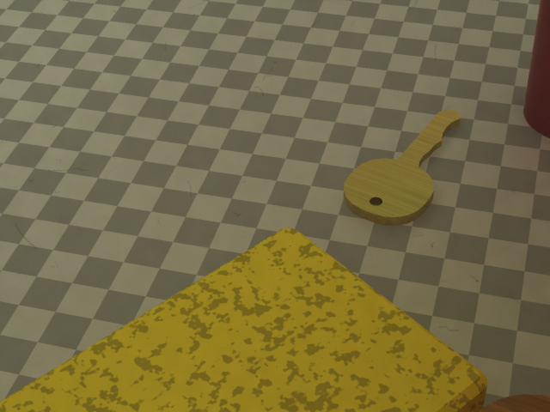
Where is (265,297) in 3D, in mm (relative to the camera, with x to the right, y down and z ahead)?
(-2, 22, 238)

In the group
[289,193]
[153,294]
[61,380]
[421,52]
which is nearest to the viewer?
[61,380]

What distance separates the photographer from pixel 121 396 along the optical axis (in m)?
0.22

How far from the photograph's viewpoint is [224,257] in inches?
11.58

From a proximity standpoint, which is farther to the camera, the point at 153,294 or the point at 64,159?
the point at 64,159

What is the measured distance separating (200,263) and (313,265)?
0.06m

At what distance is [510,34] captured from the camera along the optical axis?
37.7 centimetres

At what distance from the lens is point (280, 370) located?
0.22 meters

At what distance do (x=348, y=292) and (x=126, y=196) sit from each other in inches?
4.12

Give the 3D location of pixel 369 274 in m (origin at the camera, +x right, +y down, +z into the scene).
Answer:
(0.027, 0.020, 0.286)

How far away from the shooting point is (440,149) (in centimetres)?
32.7

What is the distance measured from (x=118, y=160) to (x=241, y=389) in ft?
0.44

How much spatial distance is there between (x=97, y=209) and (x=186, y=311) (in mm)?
88

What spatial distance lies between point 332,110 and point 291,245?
0.348 ft

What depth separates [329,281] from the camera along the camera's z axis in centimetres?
24.1

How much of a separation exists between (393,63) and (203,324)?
0.17m

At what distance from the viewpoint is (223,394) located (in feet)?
0.71

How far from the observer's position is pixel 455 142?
330mm

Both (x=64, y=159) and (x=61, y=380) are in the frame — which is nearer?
(x=61, y=380)

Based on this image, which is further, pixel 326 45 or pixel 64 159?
pixel 326 45

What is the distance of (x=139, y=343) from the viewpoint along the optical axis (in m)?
0.23

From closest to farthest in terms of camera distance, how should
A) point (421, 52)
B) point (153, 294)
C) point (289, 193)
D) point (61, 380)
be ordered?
1. point (61, 380)
2. point (153, 294)
3. point (289, 193)
4. point (421, 52)

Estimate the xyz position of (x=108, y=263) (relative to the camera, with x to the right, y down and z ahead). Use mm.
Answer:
(-50, 17, 294)
